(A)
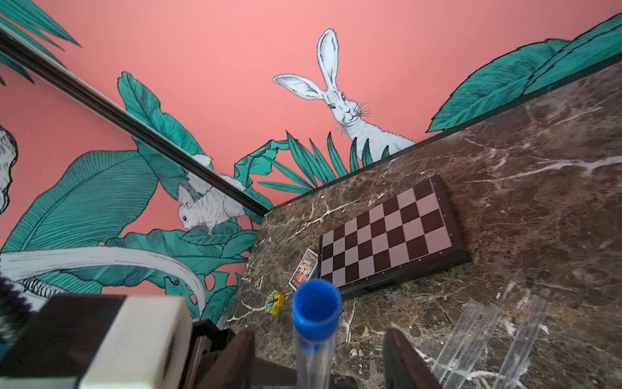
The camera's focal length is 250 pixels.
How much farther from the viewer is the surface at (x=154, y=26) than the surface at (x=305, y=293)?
0.457 meters
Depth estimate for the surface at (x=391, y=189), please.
0.533 meters
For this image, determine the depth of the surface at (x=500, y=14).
0.369 meters
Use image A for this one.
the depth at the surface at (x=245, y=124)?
0.680 meters
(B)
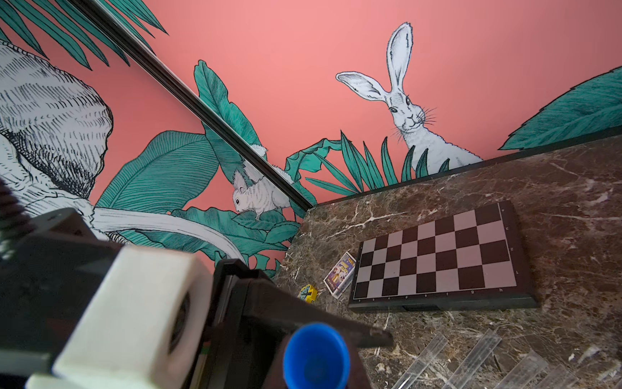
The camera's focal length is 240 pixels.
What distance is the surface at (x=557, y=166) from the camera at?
0.362 meters
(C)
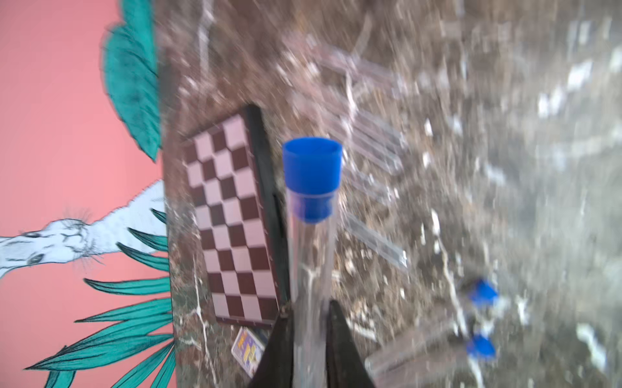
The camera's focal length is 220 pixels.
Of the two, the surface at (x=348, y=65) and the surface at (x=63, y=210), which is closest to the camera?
the surface at (x=348, y=65)
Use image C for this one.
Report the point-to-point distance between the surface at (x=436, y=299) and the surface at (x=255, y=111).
0.290 meters
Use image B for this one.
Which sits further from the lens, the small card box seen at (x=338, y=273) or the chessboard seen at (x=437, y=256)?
the small card box
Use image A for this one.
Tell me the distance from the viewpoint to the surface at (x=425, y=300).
0.372 meters
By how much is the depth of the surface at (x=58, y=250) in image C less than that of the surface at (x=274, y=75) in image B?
0.262 meters
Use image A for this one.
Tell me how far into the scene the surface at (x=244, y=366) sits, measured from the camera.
0.078 meters
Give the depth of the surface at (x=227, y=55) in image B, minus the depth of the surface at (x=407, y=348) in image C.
0.388 meters
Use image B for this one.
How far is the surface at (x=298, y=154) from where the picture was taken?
0.773 meters
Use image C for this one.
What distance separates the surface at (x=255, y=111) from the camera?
0.289 meters
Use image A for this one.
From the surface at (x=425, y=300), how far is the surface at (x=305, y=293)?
0.362 meters
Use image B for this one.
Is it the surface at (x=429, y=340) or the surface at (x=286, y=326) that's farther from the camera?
the surface at (x=429, y=340)
